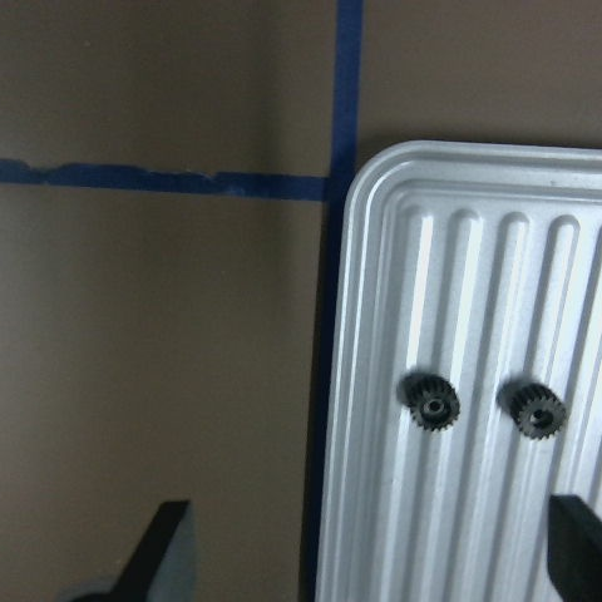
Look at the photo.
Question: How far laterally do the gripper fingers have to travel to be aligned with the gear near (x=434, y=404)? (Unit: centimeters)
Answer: About 3.6 centimeters to the right.

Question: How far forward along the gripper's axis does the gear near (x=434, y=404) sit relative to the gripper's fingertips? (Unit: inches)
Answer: Roughly 3.6 inches.

